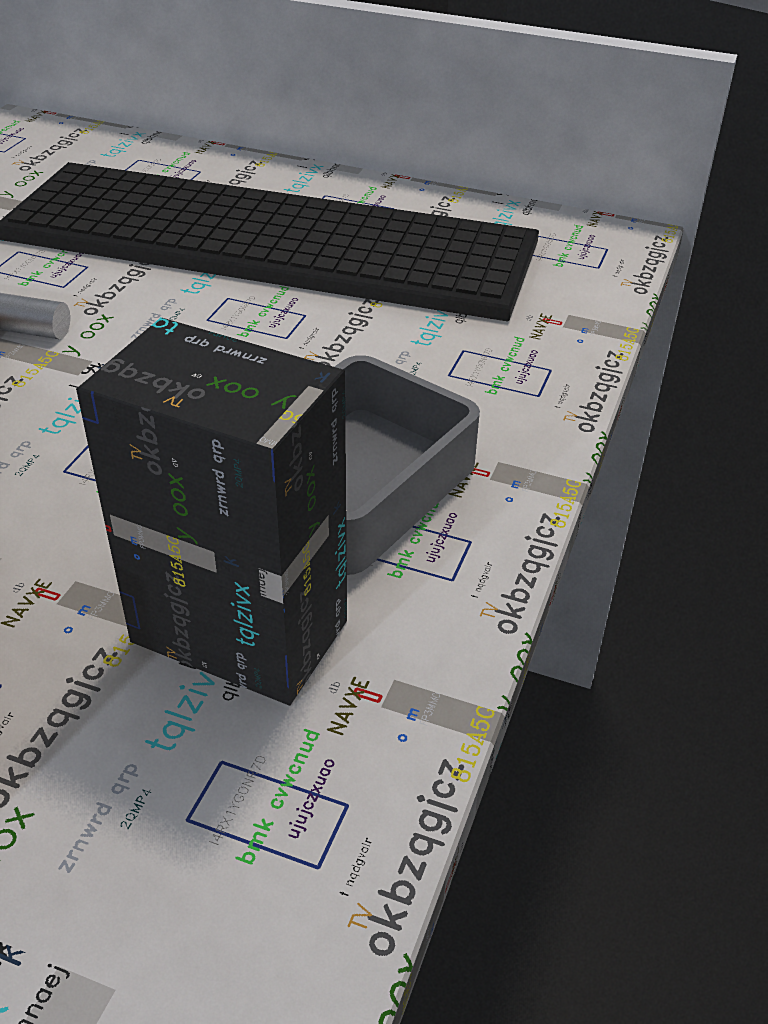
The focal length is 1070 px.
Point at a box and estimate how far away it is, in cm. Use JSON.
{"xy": [223, 502], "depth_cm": 46.5}
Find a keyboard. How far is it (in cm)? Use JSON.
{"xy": [279, 239], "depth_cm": 87.6}
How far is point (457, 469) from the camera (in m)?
0.66
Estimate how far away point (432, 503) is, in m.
0.65
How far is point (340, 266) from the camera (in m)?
0.84
